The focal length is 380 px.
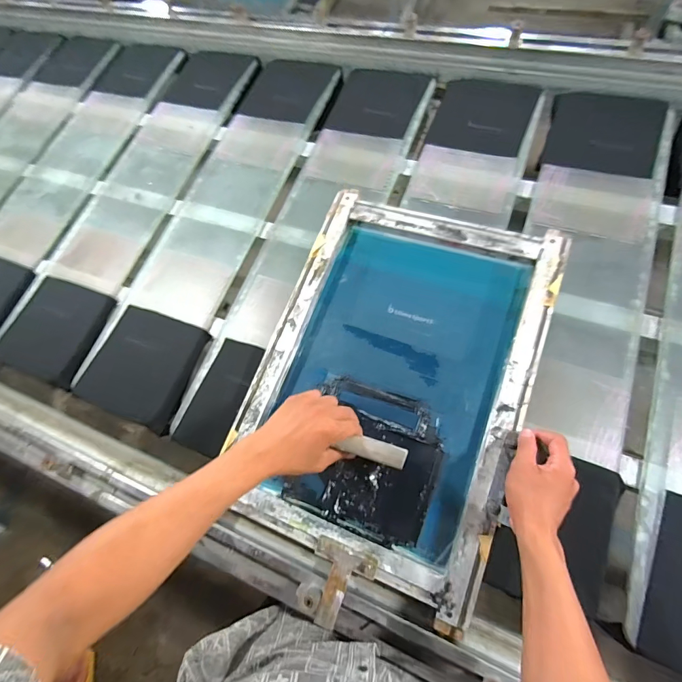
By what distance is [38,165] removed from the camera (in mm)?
917

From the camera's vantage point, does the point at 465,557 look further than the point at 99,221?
No

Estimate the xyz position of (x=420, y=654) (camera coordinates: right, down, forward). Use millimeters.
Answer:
(97, 382, 463)

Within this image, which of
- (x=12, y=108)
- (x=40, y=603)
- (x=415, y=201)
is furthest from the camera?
(x=12, y=108)

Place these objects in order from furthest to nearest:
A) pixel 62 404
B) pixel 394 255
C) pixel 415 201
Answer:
1. pixel 62 404
2. pixel 415 201
3. pixel 394 255

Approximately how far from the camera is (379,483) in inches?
21.30

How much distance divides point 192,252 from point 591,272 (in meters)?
0.714

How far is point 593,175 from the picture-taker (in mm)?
661

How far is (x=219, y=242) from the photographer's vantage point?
752 mm

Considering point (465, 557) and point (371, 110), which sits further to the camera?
point (371, 110)

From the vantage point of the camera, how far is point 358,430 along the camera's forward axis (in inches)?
18.18

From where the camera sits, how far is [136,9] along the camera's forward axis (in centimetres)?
100.8

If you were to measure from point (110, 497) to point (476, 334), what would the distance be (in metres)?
0.609

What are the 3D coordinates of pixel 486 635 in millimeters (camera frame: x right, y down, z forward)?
(178, 360, 467)

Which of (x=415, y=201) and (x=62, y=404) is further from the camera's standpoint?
(x=62, y=404)

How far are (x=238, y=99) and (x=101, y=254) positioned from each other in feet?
1.540

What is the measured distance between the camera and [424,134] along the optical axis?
812 millimetres

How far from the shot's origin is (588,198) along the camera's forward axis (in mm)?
649

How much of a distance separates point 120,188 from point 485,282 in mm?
797

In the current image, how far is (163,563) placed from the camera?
1.134 feet

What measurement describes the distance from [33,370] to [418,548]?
0.736 metres

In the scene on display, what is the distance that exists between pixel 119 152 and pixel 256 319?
579 mm

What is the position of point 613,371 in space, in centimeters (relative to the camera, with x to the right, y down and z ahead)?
(39.2, 4.4, 54.8)
